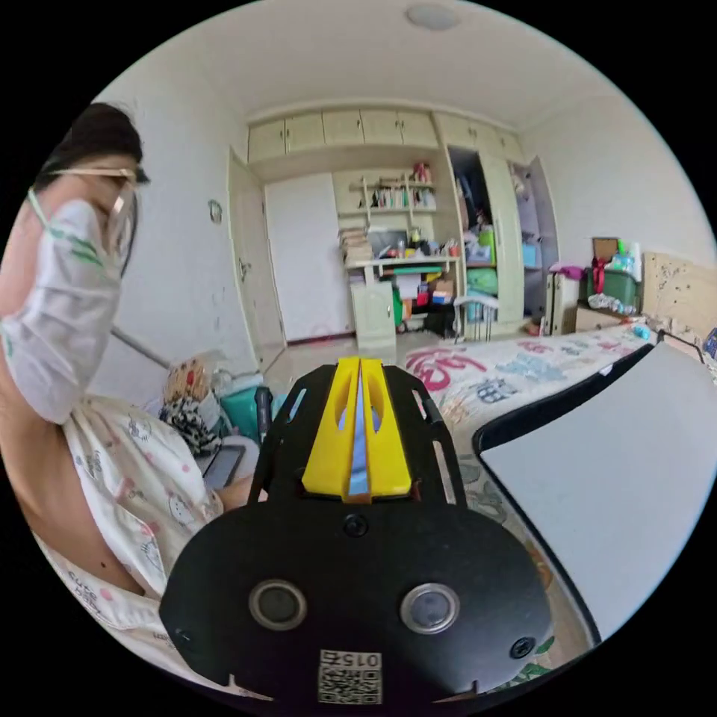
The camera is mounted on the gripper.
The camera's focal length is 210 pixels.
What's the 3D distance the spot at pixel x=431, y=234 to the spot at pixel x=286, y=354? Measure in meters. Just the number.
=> 2.37
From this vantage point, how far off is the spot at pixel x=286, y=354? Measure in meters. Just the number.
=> 2.51
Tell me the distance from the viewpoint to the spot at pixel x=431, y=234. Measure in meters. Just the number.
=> 2.30
